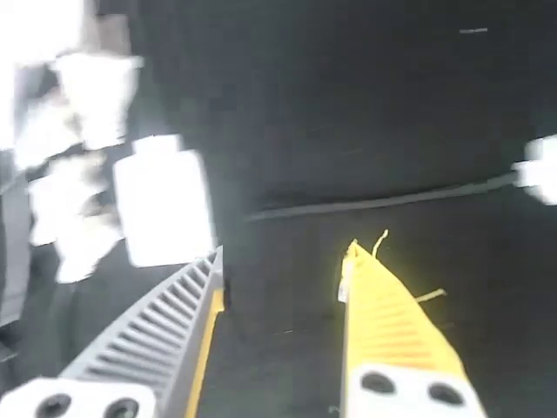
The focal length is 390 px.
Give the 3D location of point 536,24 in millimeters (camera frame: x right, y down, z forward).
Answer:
(114, -76, 167)

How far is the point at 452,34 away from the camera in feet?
0.553

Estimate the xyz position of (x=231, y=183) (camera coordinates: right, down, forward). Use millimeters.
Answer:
(-18, -10, 188)

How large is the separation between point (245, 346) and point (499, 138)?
164 millimetres

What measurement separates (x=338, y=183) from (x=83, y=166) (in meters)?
0.115

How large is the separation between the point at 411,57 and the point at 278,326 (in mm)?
146

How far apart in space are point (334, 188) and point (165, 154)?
0.261ft

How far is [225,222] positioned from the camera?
0.194m

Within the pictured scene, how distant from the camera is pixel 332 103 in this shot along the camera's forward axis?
0.177 m

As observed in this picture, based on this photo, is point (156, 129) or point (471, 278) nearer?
point (156, 129)

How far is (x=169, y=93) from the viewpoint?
174mm

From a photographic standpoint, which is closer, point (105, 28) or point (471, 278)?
point (105, 28)

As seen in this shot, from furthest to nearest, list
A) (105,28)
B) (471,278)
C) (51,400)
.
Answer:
(471,278), (105,28), (51,400)

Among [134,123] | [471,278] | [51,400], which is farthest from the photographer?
[471,278]

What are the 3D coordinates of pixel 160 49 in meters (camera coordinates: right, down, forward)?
(-0.046, -0.066, 0.169)

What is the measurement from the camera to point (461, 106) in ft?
0.584

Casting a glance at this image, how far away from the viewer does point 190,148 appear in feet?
0.594

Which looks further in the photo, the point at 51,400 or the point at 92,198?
the point at 92,198

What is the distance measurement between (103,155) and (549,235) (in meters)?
0.220

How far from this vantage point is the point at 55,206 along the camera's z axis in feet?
0.605

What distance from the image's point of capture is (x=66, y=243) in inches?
7.68

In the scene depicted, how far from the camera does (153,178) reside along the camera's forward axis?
0.165 m

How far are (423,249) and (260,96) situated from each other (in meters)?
0.110
